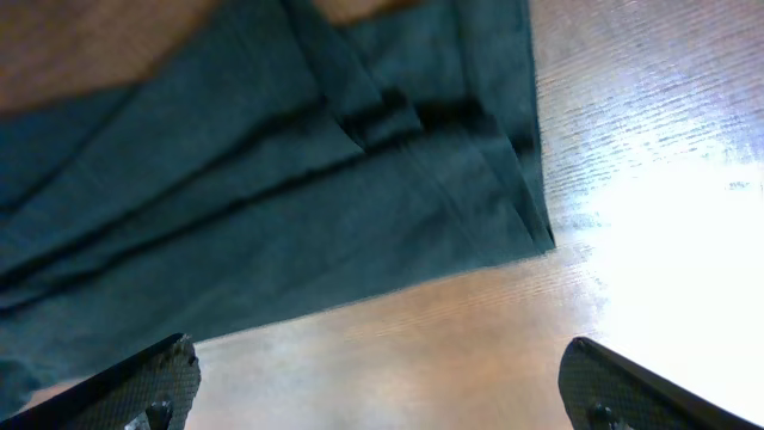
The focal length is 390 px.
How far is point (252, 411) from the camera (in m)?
0.298
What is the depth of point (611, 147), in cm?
16.3
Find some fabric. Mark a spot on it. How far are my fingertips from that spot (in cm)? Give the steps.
Where the fingertips would meet: at (377, 356), depth ~ 9.5 cm
Fabric: at (264, 186), depth ~ 18.6 cm
Forward = object depth - fingertip depth = 18.6 - 9.5 = 9.1 cm
Right of the fingertips ~ -5.5 cm
Down from the fingertips ~ -4.8 cm
Distance = sqrt(forward**2 + right**2 + down**2) = sqrt(9.1**2 + (-5.5)**2 + (-4.8)**2) = 11.7 cm
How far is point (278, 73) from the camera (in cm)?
15.8
